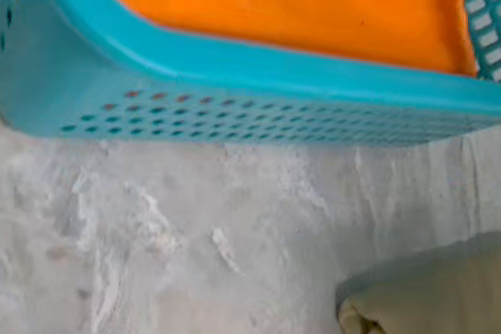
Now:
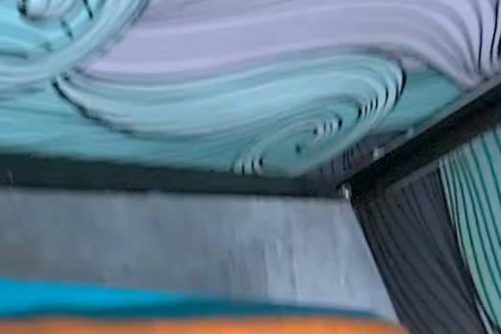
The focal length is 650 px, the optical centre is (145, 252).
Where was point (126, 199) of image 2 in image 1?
out of view
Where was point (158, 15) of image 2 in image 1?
out of view
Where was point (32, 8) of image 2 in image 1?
out of view
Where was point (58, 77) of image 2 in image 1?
out of view
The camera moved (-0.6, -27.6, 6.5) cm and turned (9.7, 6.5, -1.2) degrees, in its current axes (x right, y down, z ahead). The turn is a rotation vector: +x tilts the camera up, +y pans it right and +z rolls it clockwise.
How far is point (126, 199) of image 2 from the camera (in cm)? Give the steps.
In image 1: out of view, so can't triangulate
Depth ~ 44.5 cm
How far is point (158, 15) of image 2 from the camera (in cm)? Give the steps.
In image 1: out of view, so can't triangulate
Depth ~ 34.9 cm
